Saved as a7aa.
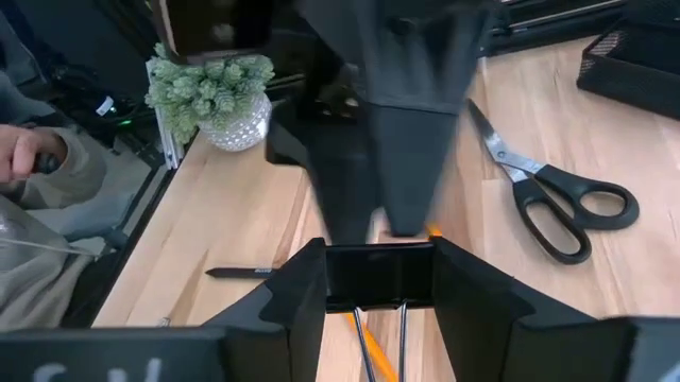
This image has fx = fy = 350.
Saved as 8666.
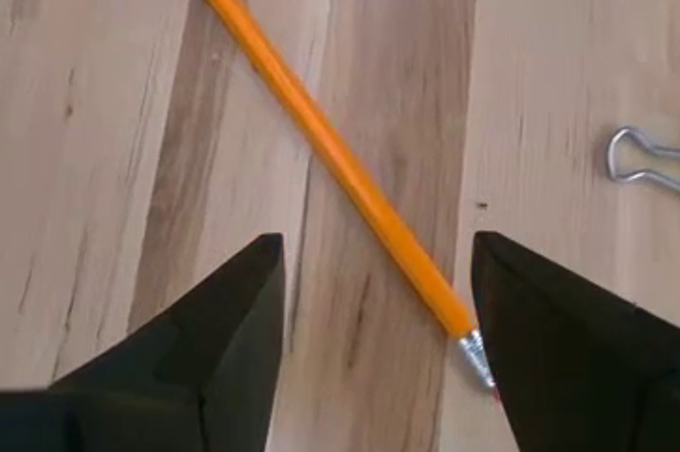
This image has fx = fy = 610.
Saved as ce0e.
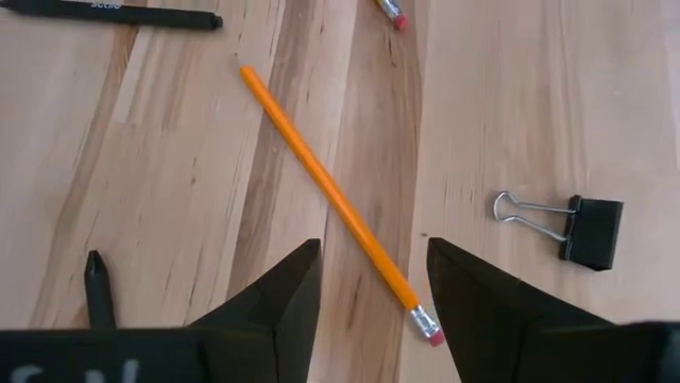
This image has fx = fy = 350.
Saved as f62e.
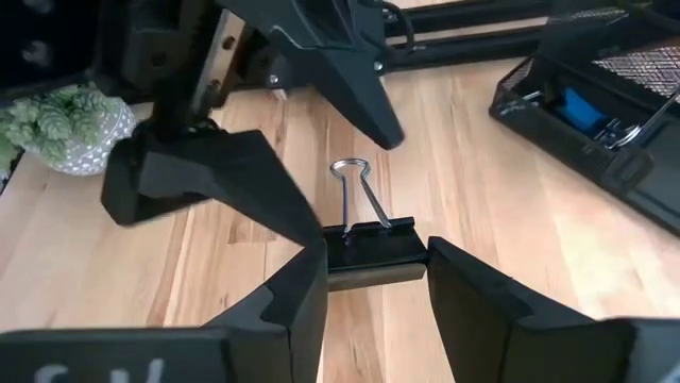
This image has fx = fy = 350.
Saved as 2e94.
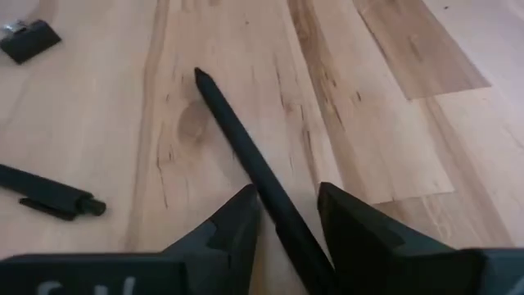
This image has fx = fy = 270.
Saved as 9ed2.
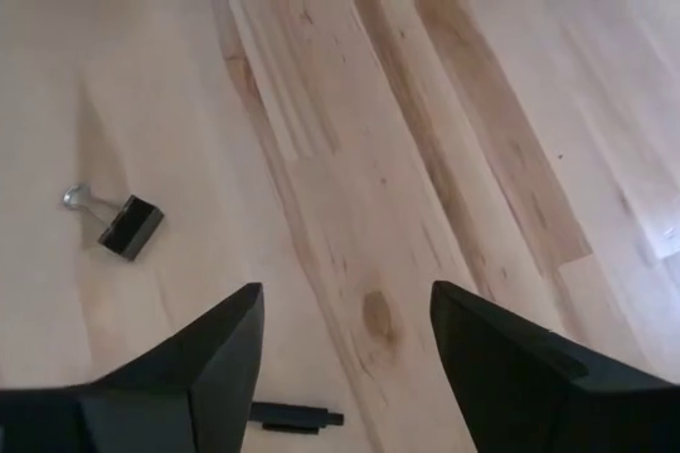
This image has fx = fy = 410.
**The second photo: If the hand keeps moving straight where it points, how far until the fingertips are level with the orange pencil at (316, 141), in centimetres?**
6.7 centimetres forward.

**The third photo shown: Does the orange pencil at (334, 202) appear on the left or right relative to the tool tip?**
Left for the orange pencil at (334, 202).

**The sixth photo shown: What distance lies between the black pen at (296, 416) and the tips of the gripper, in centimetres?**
roughly 13.3 centimetres

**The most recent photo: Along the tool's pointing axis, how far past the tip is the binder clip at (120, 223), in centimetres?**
The binder clip at (120, 223) is 11.3 centimetres ahead.

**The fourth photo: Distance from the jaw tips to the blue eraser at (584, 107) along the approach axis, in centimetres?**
Around 17.3 centimetres to go.

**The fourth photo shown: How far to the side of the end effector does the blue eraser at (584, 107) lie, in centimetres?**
Something like 17.0 centimetres to the right.

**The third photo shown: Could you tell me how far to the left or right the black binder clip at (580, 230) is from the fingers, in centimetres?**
About 10.1 centimetres to the right.

